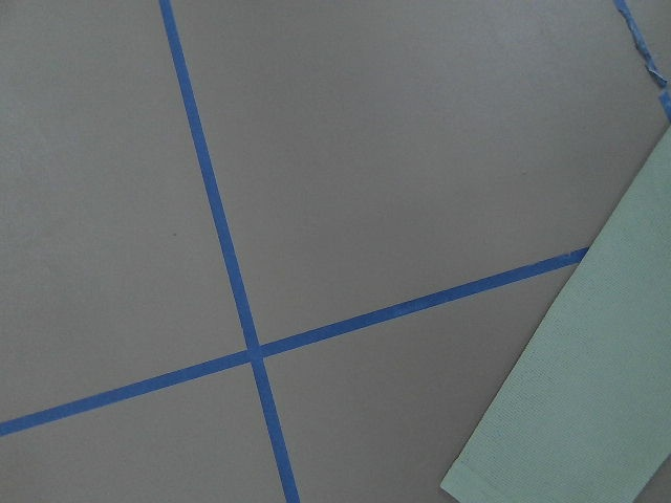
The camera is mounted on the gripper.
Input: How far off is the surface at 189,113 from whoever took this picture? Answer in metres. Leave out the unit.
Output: 0.427
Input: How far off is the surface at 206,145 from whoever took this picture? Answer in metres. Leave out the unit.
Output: 0.421
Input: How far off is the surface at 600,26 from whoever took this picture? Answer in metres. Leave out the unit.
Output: 0.441
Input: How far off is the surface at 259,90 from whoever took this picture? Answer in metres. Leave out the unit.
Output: 0.431
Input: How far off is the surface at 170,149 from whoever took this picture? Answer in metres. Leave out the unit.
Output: 0.421
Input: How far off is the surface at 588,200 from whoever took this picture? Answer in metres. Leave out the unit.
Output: 0.410
